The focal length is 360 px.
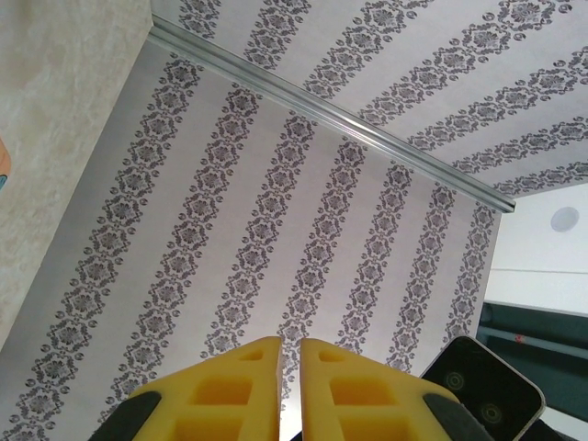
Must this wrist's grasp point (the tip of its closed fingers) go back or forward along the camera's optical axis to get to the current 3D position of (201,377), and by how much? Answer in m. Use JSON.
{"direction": "back", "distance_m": 0.023}

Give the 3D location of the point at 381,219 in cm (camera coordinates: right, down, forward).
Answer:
(22.0, -1.0, 84.9)

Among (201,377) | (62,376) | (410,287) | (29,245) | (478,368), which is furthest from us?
(410,287)

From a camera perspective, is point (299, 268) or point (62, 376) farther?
point (299, 268)

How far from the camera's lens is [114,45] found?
51.3 centimetres

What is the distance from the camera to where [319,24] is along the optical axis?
0.584 m

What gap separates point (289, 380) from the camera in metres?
0.755

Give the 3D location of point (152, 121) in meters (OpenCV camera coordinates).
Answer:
(-0.265, -0.199, 0.703)

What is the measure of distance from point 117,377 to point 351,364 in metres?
0.707

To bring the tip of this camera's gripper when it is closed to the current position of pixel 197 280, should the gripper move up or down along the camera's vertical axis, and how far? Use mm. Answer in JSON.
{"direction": "down", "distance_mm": 78}

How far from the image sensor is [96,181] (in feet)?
2.172

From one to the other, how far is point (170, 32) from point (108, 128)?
0.224 metres

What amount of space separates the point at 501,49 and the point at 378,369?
1.984 ft

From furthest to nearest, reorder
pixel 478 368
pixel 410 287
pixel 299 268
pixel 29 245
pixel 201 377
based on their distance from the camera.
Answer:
pixel 410 287, pixel 299 268, pixel 29 245, pixel 478 368, pixel 201 377

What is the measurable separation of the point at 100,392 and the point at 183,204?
0.372 meters

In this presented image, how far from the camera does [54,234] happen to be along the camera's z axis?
628 millimetres

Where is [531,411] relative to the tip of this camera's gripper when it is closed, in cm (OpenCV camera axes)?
(10.2, 4.5, 5.7)

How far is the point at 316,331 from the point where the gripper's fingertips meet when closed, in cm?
71.8

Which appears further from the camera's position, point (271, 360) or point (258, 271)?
point (258, 271)

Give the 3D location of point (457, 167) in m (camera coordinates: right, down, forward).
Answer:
(0.417, -0.138, 0.886)

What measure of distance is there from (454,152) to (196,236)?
604 mm

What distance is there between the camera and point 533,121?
0.642m

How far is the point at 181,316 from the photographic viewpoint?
2.282ft

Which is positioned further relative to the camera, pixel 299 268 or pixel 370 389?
pixel 299 268

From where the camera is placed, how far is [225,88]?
754 millimetres

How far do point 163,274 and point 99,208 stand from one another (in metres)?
0.168

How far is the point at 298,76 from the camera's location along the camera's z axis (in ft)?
2.424
